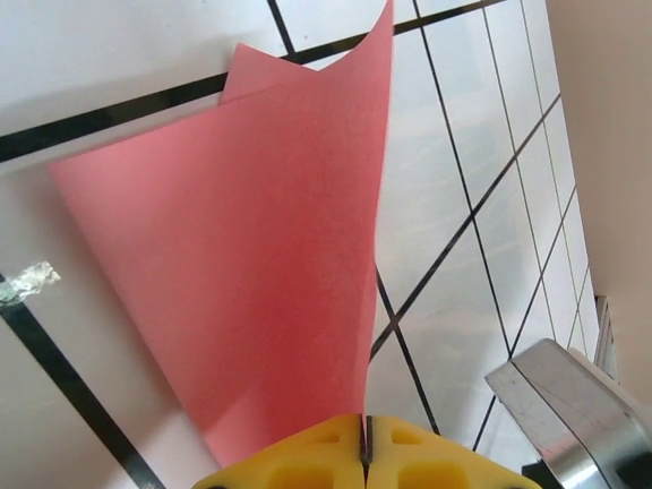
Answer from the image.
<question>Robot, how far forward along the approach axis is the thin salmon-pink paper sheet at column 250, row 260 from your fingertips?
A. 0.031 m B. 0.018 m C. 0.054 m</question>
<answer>A. 0.031 m</answer>
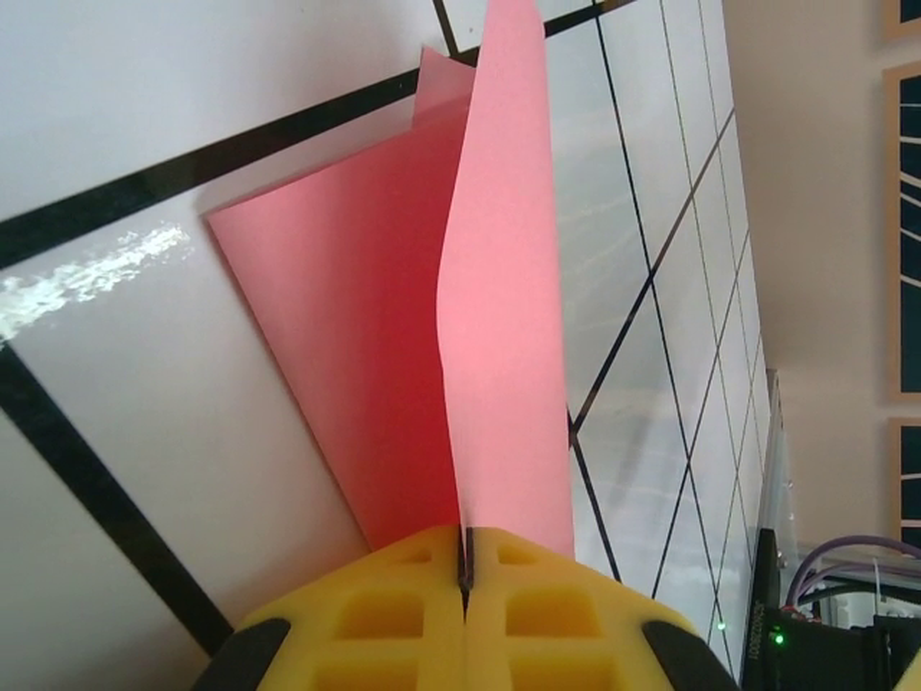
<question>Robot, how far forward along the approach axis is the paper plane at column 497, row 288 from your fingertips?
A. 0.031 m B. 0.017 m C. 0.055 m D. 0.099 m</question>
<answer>A. 0.031 m</answer>
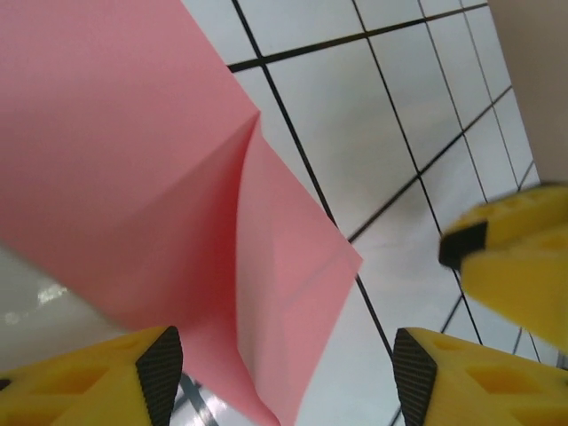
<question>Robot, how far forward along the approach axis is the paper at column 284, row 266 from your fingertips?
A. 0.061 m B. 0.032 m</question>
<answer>A. 0.061 m</answer>
